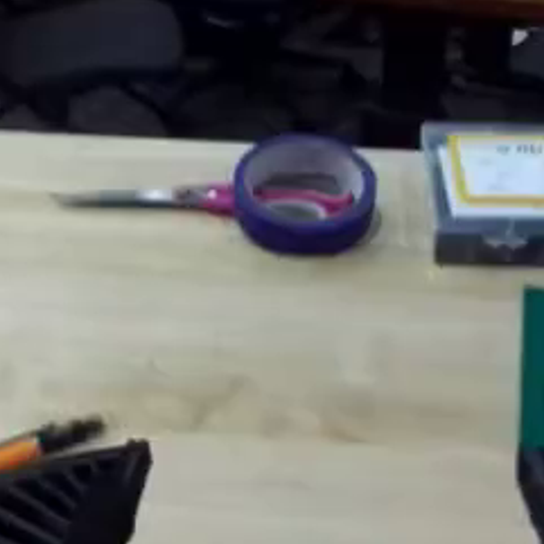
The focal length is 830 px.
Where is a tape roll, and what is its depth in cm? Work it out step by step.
Pixel: (287, 226)
Edge pixels: (235, 194), (375, 194)
Apparent size = 375 − 235 = 140 px
Physical size ≈ 9.2 cm
Distance = focal length × physical size / apparent size = 830 × 9.2 / 140 = 54.5 cm
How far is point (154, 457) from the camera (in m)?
0.41
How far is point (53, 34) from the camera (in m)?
1.93
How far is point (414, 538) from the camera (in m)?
0.38
